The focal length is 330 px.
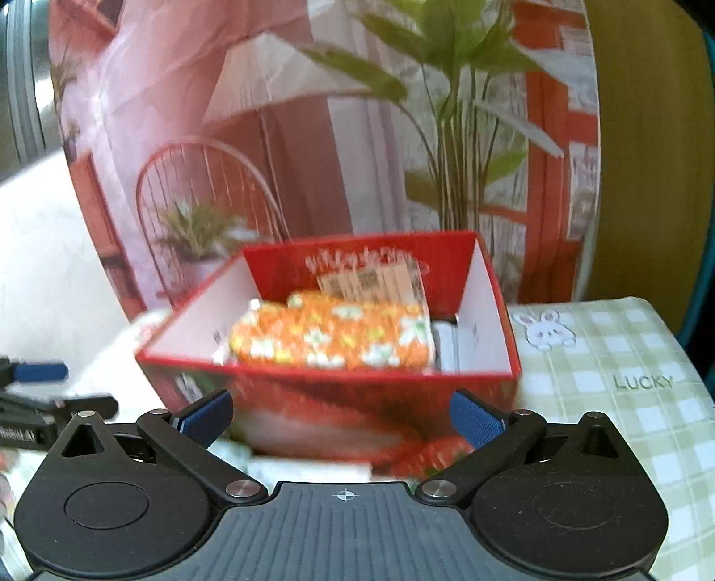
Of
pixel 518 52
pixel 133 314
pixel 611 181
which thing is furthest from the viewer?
pixel 133 314

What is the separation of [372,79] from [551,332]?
415mm

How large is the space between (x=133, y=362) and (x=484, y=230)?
0.613 m

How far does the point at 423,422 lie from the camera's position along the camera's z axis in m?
0.202

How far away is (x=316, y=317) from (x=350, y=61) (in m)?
0.354

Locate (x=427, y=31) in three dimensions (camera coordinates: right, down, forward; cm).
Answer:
(11.4, -37.2, 31.4)

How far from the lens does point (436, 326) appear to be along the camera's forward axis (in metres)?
0.388

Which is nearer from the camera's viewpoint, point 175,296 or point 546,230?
point 546,230

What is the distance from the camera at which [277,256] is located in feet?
1.389

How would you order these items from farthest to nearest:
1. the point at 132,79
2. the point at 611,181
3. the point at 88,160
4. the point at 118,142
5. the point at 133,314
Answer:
the point at 133,314 → the point at 88,160 → the point at 118,142 → the point at 132,79 → the point at 611,181

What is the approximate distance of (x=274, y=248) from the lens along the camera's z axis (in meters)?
0.420

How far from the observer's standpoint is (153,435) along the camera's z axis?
6.8 cm

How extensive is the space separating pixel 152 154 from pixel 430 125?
0.532 metres

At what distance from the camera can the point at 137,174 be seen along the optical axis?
589mm

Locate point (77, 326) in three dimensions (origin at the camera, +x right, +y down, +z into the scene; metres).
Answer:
(-0.959, 0.050, 0.923)

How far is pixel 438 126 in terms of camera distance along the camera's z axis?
0.400 metres

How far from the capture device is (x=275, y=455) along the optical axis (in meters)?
0.277

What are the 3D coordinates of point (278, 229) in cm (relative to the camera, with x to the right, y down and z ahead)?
(-11.0, -14.2, 55.4)

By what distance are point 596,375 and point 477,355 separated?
0.173 m

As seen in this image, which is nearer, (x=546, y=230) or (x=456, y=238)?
(x=456, y=238)

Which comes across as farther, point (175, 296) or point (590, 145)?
point (175, 296)

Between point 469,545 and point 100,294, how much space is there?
4.242ft

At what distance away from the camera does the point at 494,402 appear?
178mm
